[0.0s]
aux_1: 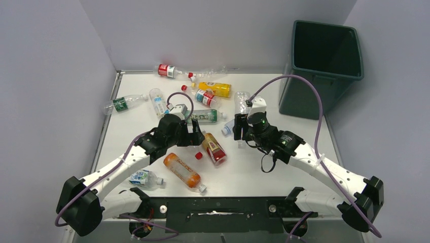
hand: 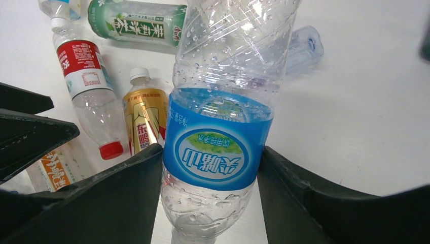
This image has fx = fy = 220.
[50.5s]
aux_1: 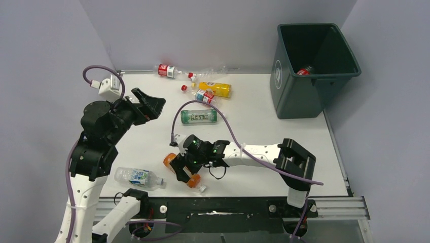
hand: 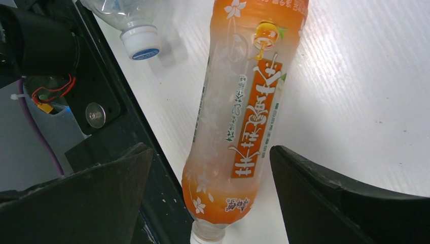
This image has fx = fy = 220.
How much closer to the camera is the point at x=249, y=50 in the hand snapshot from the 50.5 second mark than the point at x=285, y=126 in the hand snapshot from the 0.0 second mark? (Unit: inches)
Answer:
7.7 in.
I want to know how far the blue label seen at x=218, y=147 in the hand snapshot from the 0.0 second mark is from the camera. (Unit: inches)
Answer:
About 4.1 in.
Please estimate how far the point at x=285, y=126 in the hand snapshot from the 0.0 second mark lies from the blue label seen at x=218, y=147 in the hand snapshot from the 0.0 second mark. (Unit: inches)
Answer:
About 9.9 in.
